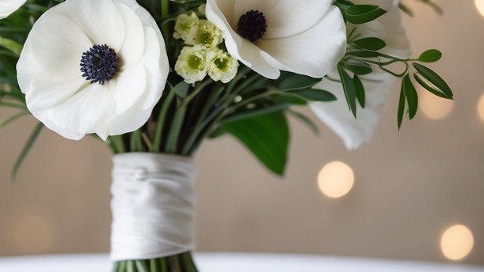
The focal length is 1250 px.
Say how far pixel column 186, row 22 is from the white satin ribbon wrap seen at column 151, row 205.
It's about 110 millimeters.
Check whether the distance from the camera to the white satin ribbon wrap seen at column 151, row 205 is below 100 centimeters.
yes
